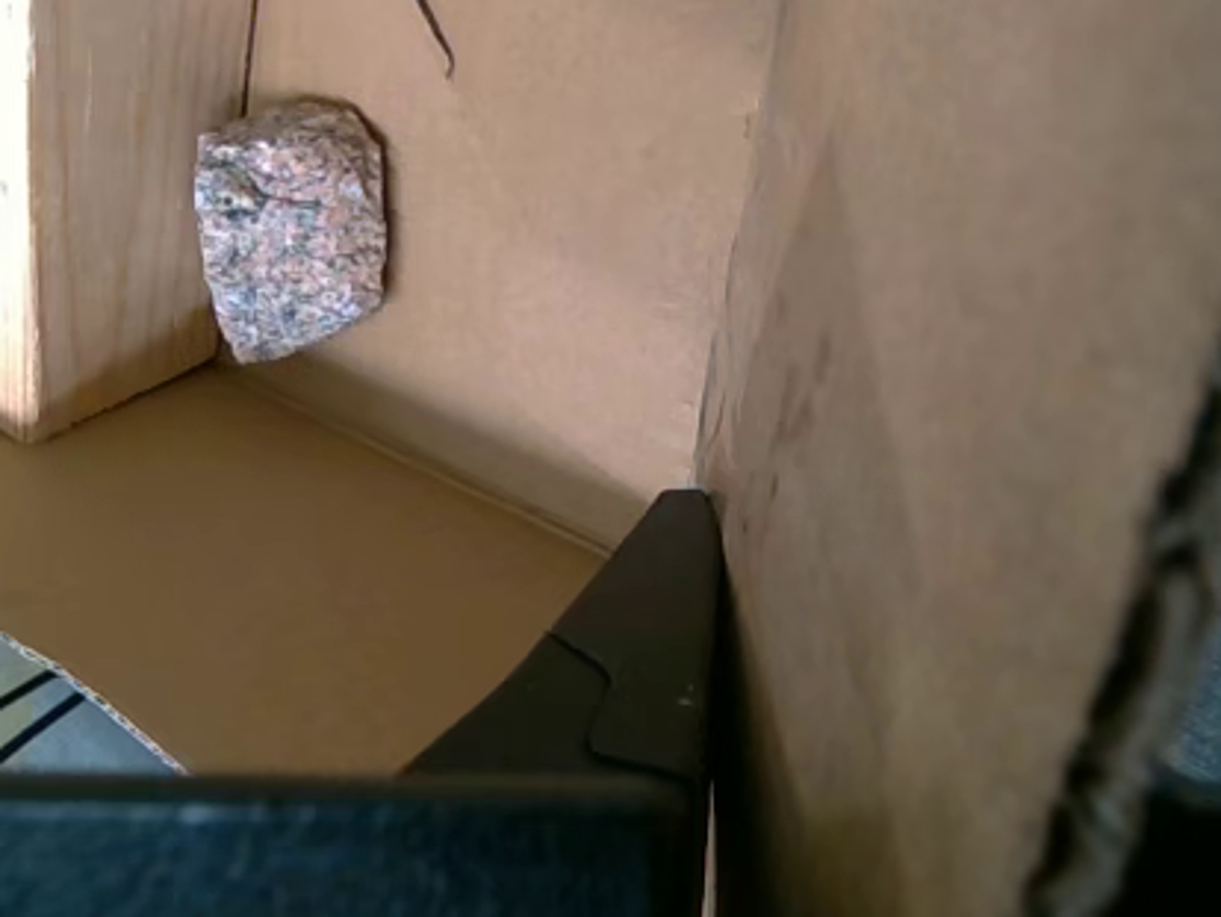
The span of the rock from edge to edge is 3.9 cm.
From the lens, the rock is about 24.6 cm away.
